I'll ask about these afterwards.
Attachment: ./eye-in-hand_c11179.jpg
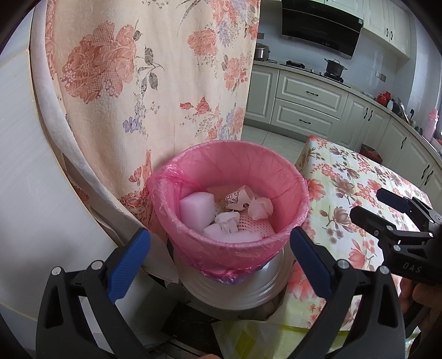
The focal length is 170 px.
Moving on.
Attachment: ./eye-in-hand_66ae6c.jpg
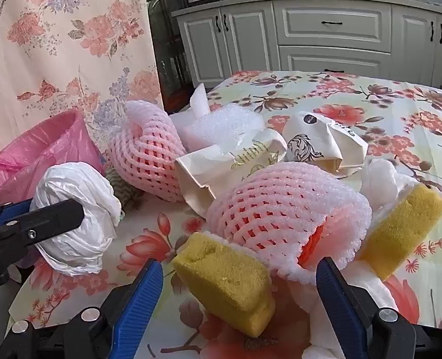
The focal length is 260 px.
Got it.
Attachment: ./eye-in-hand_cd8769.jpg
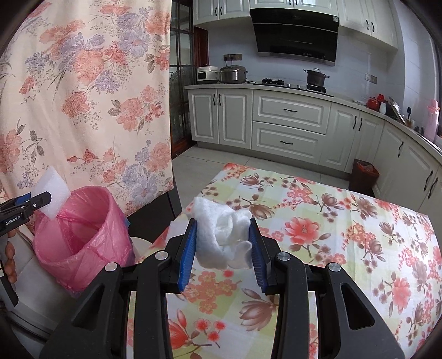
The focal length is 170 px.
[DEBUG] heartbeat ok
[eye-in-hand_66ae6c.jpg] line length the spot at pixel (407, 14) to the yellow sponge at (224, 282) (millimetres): 1714
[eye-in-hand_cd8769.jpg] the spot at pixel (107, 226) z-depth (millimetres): 237
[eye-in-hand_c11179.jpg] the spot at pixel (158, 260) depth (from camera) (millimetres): 282
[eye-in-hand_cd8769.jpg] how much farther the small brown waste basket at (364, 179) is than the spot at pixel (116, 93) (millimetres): 696
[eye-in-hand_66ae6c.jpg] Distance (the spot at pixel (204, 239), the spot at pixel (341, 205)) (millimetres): 71
